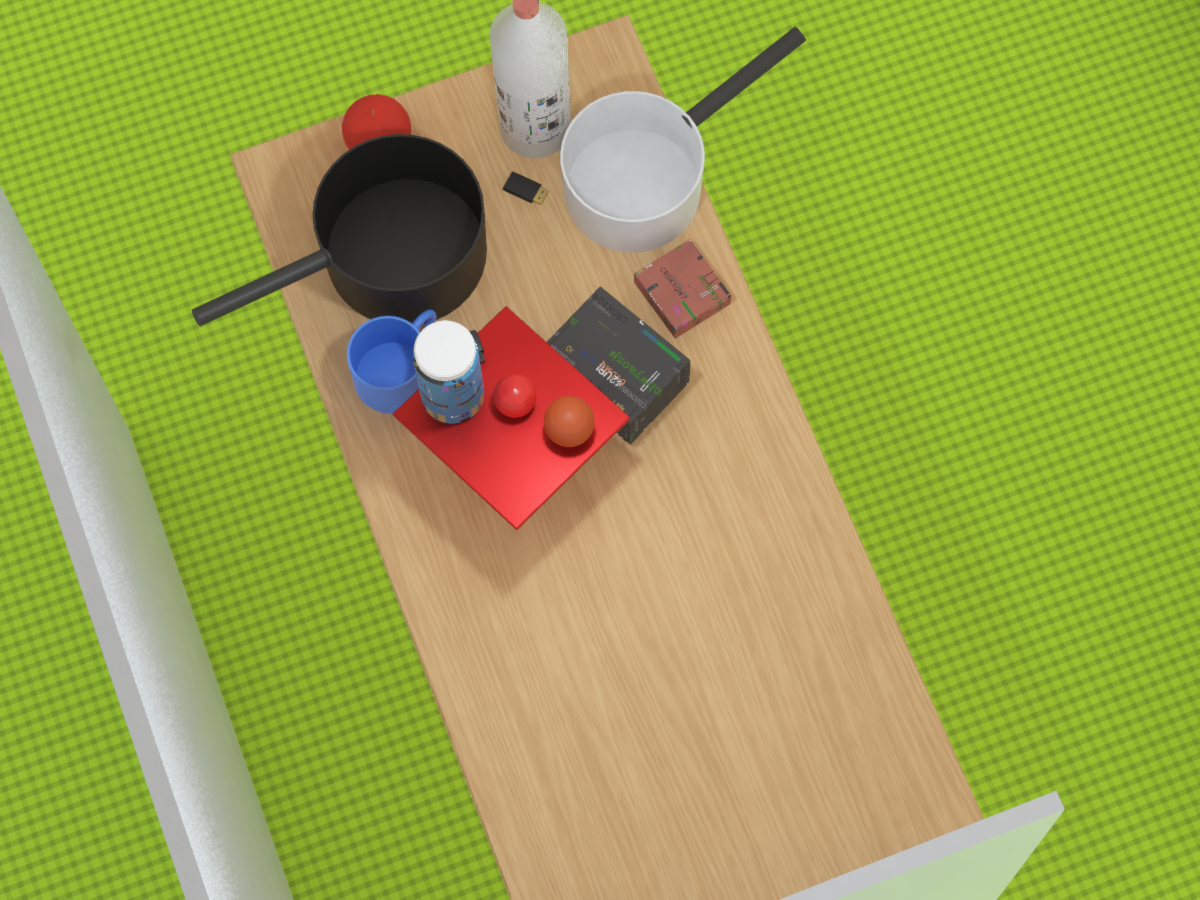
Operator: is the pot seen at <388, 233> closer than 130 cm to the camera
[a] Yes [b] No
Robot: b
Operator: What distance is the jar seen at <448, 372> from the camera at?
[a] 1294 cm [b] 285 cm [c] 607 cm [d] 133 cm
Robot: b
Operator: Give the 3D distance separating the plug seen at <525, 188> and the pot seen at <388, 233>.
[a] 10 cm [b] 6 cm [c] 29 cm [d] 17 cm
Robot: d
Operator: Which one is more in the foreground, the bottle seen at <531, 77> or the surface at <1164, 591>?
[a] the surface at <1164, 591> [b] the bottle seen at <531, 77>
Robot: b
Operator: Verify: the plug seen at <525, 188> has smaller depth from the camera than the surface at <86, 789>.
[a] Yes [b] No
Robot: a
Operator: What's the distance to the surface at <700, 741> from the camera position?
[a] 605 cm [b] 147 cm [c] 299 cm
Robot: c
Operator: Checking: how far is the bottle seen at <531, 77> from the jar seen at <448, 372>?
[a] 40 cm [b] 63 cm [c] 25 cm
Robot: a
